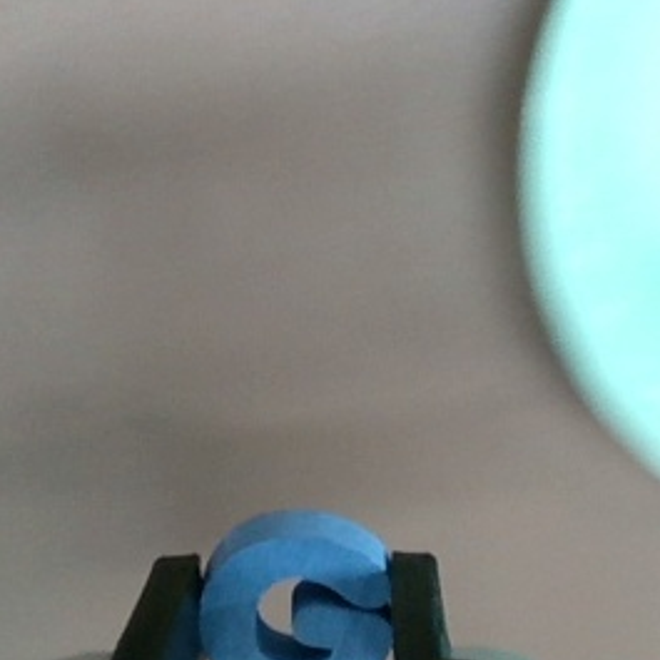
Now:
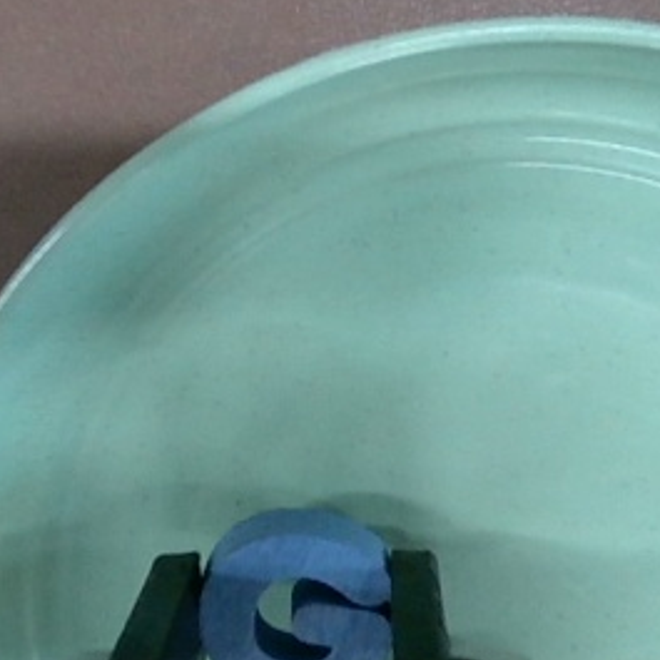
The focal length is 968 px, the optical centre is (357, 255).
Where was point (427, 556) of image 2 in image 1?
on the gripper
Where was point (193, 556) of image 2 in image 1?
on the gripper
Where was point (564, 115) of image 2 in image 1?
out of view
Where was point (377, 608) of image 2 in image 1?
on the gripper
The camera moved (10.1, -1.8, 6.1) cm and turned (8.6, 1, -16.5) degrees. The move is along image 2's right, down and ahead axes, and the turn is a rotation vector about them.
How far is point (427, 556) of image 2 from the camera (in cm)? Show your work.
In image 1: it moves with the camera, so can't triangulate
Estimated depth ≈ 15.3 cm
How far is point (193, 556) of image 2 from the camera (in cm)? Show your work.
In image 1: it moves with the camera, so can't triangulate
Estimated depth ≈ 15.4 cm
